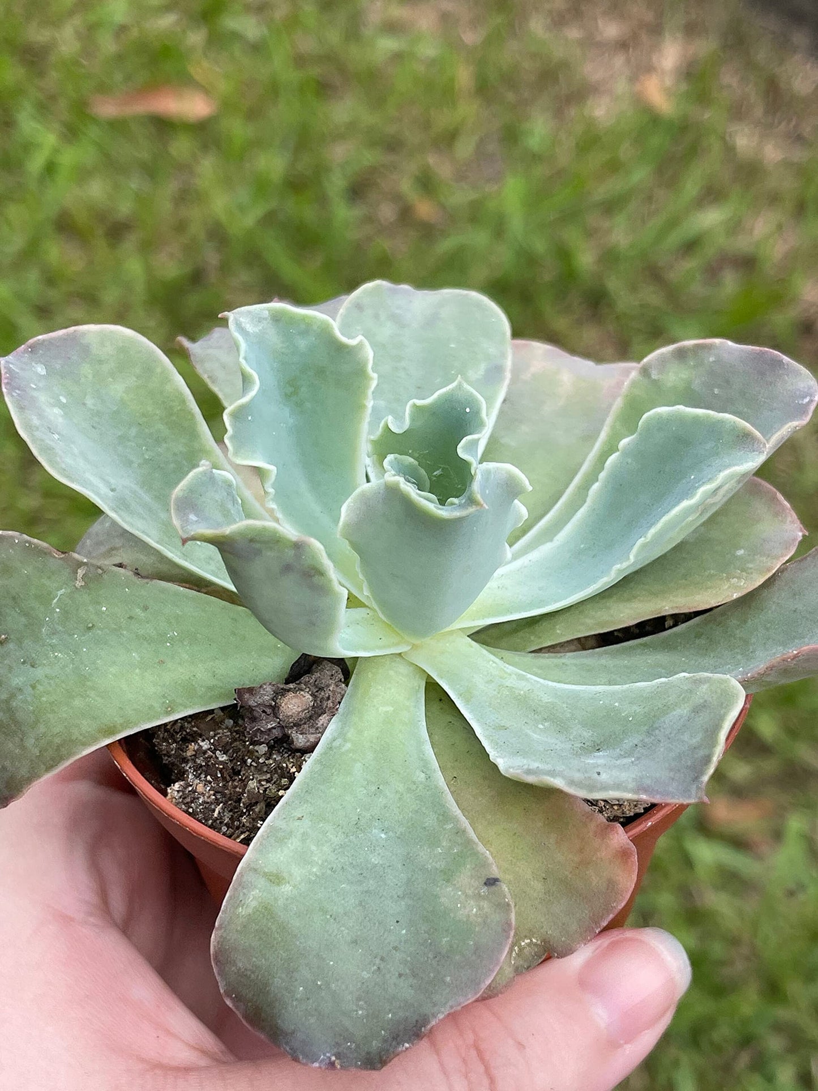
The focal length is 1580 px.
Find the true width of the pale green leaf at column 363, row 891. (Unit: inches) 1.3
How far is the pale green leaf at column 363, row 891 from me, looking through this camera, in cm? 19.4
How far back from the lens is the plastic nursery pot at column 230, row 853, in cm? 20.3
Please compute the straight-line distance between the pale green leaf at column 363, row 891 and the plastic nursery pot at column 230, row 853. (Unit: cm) 2.0
